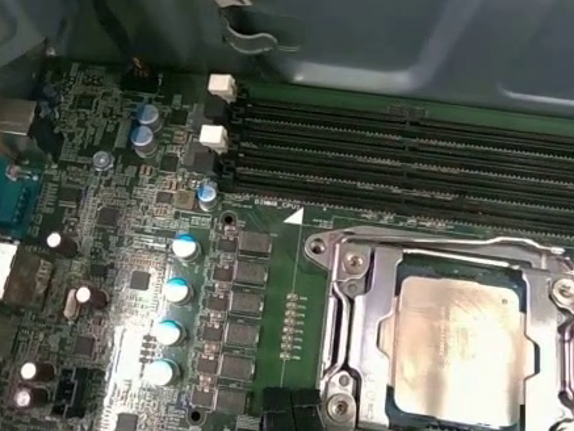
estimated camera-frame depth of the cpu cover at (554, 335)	17.0 centimeters
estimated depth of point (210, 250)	18.0 centimeters
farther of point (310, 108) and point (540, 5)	point (310, 108)
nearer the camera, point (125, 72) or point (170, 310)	point (170, 310)
